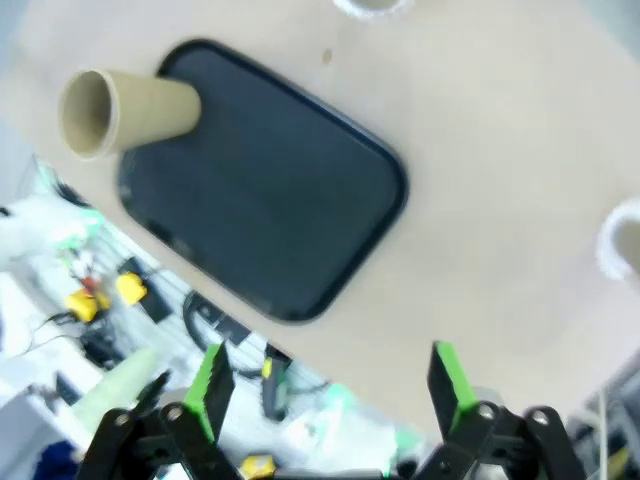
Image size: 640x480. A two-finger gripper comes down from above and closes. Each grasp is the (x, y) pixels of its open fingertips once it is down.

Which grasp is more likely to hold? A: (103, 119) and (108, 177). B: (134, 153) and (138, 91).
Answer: A

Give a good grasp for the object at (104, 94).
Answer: [[117, 63], [121, 157]]

